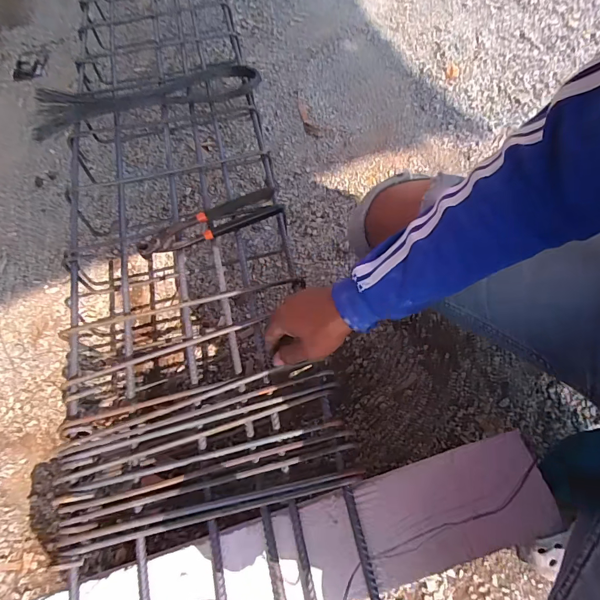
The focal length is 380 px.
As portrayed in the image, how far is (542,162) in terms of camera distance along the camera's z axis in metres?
0.306

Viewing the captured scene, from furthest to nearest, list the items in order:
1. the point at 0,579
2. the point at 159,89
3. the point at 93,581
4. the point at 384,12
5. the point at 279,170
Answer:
the point at 384,12 → the point at 279,170 → the point at 159,89 → the point at 0,579 → the point at 93,581

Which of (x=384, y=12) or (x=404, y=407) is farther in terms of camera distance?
(x=384, y=12)

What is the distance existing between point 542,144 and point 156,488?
50.4 cm

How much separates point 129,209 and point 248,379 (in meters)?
0.587

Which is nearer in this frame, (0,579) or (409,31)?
(0,579)

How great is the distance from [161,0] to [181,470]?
1318mm

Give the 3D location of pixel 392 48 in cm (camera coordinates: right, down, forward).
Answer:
(25.2, -68.5, 104.4)

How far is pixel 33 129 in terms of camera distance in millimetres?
666

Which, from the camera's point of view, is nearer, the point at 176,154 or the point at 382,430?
the point at 382,430

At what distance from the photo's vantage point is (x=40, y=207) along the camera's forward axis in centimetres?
87.8

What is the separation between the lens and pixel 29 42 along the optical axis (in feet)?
3.607

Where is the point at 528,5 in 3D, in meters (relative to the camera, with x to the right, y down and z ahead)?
(0.667, -0.860, 1.120)

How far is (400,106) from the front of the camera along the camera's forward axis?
942mm

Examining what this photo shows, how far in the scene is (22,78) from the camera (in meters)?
1.045

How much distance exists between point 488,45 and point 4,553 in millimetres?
1523

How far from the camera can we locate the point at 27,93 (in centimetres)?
102.4

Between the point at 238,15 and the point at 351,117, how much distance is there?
1.636 feet

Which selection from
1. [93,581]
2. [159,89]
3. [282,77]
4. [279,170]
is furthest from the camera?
[282,77]

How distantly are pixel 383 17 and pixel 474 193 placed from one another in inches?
42.21

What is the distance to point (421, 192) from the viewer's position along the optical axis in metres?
0.461

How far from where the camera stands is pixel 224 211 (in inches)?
23.57

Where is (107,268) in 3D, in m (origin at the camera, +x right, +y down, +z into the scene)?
(-0.406, -0.066, 0.809)
